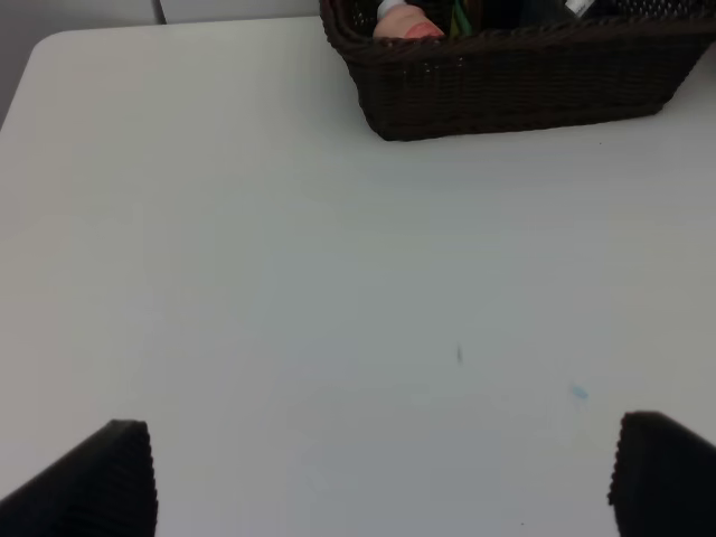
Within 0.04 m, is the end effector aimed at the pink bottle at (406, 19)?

no

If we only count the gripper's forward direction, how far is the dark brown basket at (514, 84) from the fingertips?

37.8 cm

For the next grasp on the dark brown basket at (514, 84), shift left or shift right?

right

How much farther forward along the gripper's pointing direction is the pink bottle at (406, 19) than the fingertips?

42.0 cm

